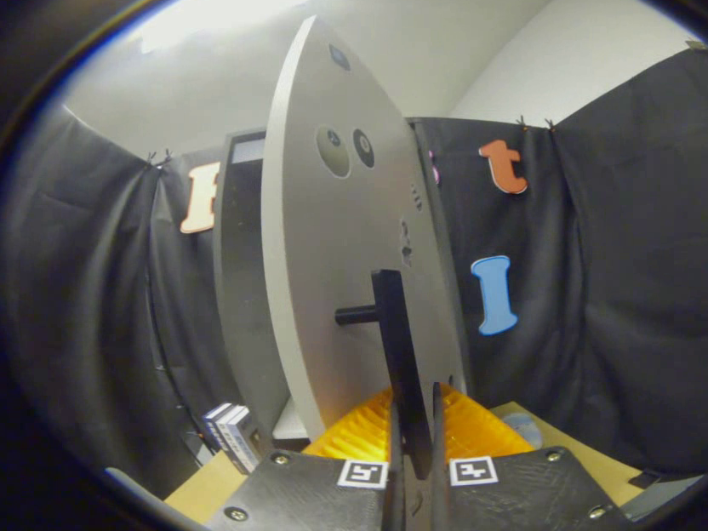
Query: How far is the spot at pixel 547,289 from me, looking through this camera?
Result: 369 mm
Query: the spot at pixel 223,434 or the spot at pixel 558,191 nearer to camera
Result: the spot at pixel 223,434
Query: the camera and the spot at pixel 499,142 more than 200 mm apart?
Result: yep
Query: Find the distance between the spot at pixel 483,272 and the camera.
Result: 388 mm
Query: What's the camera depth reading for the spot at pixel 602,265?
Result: 320 mm
